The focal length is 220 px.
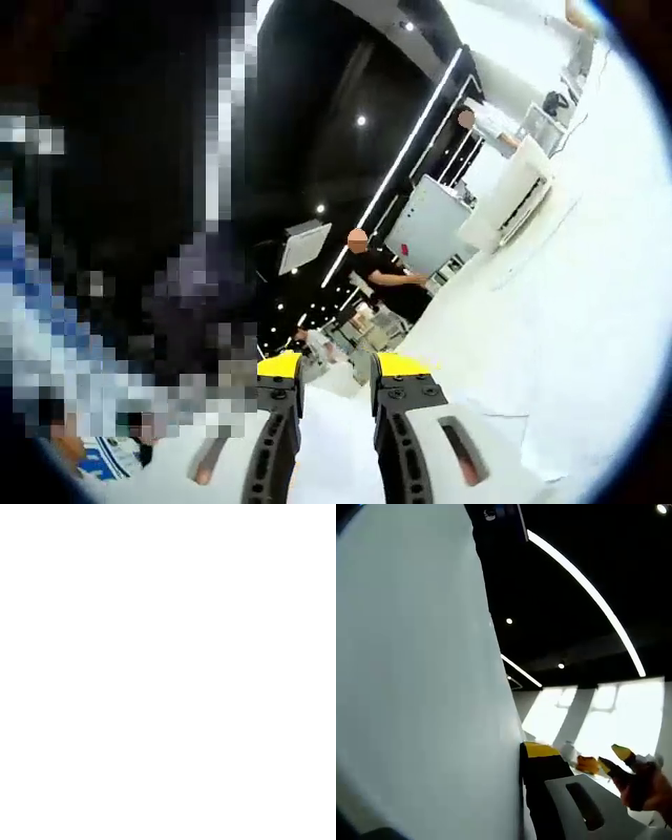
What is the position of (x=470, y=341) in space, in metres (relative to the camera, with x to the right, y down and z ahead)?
(0.228, 0.149, 0.308)

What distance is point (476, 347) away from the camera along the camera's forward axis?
26.6cm

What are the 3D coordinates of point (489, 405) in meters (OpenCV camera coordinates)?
(0.149, 0.147, 0.137)

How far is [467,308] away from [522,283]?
0.680ft

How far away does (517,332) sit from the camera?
0.648ft

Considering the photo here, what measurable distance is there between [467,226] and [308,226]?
299.6 cm

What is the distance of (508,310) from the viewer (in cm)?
26.2

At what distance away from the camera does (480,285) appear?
19.57 inches

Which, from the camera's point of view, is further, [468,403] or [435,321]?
[435,321]

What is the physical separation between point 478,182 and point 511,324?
31.09 inches

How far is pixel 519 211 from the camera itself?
521 millimetres

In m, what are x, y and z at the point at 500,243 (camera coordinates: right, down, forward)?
(0.470, -0.035, 0.509)

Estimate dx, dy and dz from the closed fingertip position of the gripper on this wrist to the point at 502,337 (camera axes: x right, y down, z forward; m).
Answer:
(0.214, 0.057, 0.095)

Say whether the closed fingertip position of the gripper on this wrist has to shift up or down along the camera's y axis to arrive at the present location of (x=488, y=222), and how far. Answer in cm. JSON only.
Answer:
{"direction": "up", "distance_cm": 16.2}

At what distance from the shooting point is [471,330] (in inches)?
13.54

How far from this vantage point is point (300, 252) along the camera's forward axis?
141.96 inches

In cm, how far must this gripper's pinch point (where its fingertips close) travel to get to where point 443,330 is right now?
47.3

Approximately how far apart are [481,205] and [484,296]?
320mm

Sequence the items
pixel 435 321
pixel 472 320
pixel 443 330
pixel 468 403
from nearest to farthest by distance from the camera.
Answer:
pixel 468 403
pixel 472 320
pixel 443 330
pixel 435 321

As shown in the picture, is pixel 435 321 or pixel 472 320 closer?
pixel 472 320

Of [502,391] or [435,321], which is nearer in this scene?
[502,391]

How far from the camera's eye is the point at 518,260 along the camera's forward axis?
0.36 metres

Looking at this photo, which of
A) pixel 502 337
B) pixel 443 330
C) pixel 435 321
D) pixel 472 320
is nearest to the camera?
pixel 502 337

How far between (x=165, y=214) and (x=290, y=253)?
1995mm

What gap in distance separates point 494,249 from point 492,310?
15.49 inches

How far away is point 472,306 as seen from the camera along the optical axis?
44.3 cm
